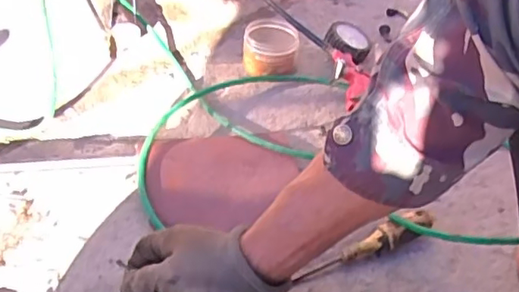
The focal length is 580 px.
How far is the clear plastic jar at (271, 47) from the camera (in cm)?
92.5
